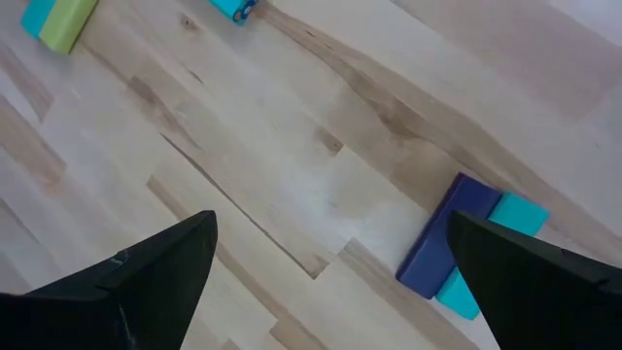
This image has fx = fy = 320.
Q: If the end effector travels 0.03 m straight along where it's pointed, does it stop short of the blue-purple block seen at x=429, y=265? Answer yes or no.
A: yes
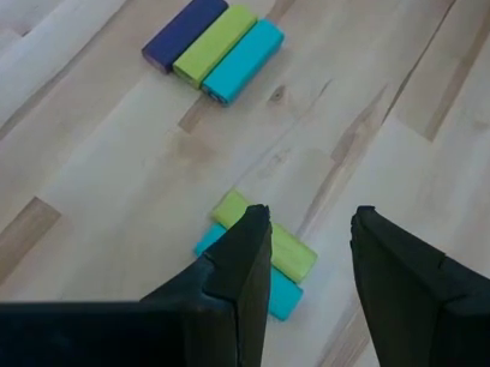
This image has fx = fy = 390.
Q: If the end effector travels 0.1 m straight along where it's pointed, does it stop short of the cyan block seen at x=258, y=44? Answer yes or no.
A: yes
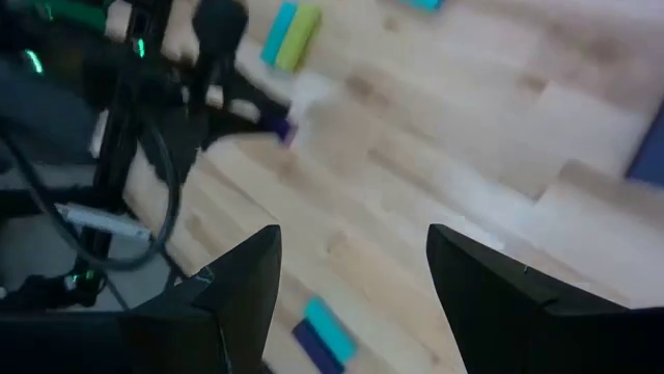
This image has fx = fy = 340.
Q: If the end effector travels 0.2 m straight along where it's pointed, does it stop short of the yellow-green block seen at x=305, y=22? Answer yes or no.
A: yes
